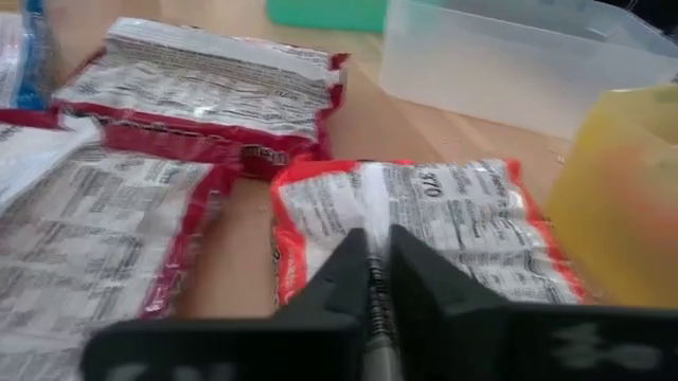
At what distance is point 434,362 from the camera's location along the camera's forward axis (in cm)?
6.3

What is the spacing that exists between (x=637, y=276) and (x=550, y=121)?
13.5 cm

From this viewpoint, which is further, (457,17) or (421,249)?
(457,17)

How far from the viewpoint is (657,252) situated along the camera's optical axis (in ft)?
0.45

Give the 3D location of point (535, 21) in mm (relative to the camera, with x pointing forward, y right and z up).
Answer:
(374, 215, 187)

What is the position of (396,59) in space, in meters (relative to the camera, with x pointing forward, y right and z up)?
(0.245, 0.041, 0.094)

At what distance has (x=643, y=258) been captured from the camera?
5.56 inches

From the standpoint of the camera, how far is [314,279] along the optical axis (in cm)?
7.1

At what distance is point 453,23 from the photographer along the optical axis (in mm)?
232

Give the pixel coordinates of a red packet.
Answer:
(212,95)

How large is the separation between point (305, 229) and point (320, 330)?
0.247ft

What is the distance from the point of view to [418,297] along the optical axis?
0.231ft

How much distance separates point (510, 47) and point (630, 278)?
163 millimetres

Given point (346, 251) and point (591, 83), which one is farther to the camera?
point (591, 83)

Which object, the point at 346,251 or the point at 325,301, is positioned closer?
the point at 325,301

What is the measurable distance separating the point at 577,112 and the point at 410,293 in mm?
243

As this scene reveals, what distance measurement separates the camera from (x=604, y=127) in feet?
0.49

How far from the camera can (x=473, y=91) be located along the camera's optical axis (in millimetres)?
244
